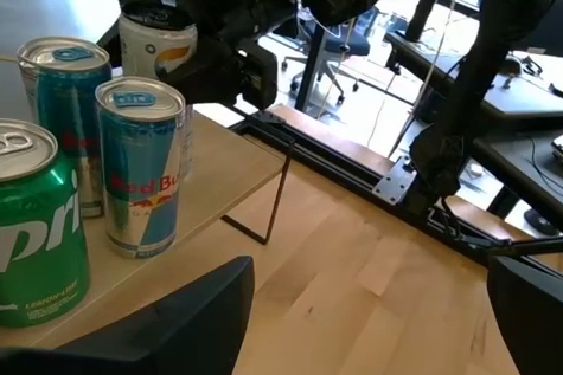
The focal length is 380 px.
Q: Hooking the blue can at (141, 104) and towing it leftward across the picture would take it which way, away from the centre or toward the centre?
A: Away from the centre.
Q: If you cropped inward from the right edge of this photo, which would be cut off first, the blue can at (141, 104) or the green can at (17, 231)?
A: The blue can.
